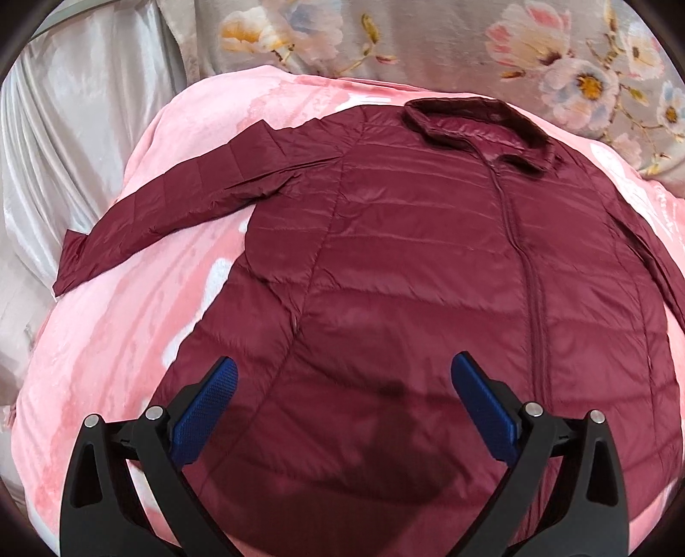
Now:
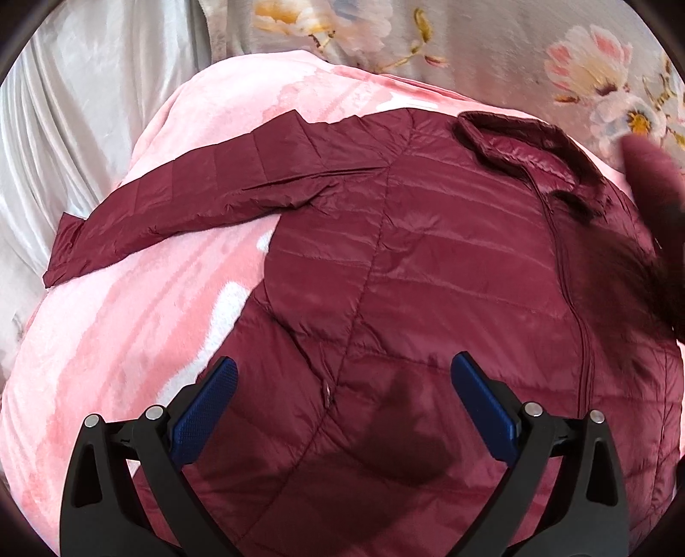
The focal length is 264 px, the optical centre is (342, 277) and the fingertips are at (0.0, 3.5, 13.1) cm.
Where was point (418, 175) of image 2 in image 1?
[368, 160]
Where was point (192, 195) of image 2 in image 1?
[183, 199]
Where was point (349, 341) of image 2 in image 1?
[310, 282]
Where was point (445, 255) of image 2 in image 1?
[389, 215]
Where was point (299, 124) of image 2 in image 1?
[267, 131]
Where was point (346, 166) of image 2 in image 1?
[307, 160]
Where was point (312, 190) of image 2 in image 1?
[280, 181]
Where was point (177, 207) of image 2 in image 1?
[171, 209]
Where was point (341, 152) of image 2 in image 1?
[303, 150]
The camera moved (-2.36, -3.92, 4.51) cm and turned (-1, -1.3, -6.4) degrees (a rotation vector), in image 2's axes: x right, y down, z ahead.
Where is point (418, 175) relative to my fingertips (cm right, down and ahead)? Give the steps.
Match in image 1: (368, 160)
Lens distortion: too large to triangulate
Depth ≈ 25.0 cm
Right of the camera ≈ 7.8 cm
Down from the camera ≈ -10.5 cm
Offset = (right, down, depth) - fingertips = (7.8, -10.5, 25.0) - (0.0, 3.5, 13.1) = (7.8, -14.0, 11.9) cm
Between the fingers? no
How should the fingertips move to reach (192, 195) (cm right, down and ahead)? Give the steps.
Match in image 1: (183, 199)
Lens distortion: too large to triangulate
Depth ≈ 24.6 cm
Right of the camera ≈ -16.4 cm
Down from the camera ≈ -9.1 cm
Offset = (right, down, depth) - fingertips = (-16.4, -9.1, 24.6) - (0.0, 3.5, 13.1) = (-16.4, -12.6, 11.5) cm
Between the fingers? no
